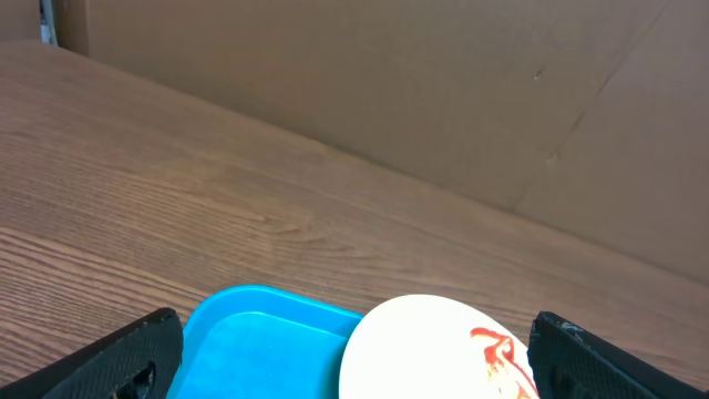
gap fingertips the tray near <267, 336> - 203 mm.
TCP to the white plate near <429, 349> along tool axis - 144 mm.
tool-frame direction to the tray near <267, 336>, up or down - Down.
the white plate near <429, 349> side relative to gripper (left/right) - Right.
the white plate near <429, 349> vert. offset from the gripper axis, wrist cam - 172 mm down.
